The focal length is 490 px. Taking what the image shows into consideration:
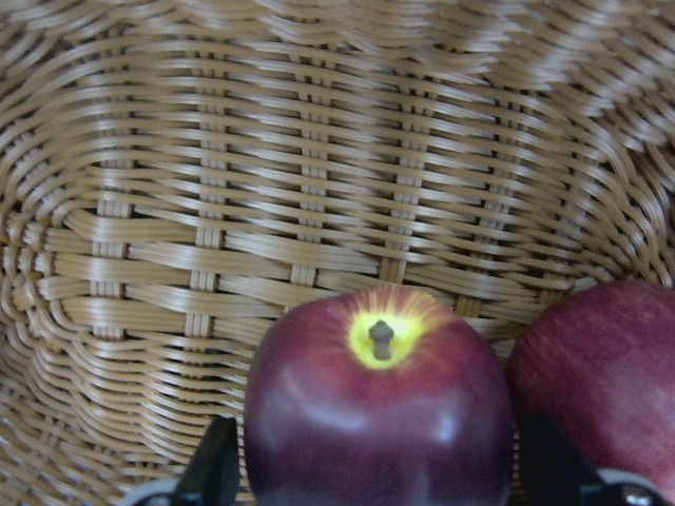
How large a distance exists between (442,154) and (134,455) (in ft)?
0.525

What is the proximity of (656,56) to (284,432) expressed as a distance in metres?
0.141

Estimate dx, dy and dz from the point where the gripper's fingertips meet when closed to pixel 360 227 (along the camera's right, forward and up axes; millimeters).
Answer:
(-5, 11, 67)

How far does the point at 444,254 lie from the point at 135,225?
0.108m

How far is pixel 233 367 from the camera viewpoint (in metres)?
0.184

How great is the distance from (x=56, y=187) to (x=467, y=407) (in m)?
0.149

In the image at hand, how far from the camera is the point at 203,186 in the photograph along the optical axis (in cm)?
16.5

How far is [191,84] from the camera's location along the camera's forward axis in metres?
0.156

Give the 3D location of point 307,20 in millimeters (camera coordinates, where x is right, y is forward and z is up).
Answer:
(-10, 148, 70)

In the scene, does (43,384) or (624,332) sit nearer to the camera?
(624,332)

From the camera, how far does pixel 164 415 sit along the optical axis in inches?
7.35

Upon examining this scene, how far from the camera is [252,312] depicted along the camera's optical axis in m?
0.179

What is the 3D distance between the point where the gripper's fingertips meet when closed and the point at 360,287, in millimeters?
49

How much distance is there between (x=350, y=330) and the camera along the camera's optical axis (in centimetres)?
13.9

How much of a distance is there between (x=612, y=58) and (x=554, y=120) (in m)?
0.030

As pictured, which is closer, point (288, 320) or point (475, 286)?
point (288, 320)

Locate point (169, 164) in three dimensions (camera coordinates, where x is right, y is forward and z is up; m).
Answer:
(-0.057, 0.163, 0.029)

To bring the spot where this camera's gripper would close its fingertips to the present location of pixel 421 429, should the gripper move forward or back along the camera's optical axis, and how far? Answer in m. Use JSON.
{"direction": "back", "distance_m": 0.039}

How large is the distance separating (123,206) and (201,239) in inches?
1.11

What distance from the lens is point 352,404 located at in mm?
123

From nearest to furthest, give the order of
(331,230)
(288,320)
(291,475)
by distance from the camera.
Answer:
(291,475), (288,320), (331,230)

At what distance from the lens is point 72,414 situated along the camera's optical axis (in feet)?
0.613

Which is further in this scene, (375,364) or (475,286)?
(475,286)

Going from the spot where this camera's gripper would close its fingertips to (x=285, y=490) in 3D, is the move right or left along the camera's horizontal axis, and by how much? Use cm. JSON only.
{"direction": "left", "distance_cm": 2.6}

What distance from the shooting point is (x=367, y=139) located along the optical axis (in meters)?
0.165

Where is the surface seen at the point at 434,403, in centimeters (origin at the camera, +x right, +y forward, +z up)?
(2.4, 12.4, -3.8)

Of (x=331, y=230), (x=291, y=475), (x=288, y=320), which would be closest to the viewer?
(x=291, y=475)
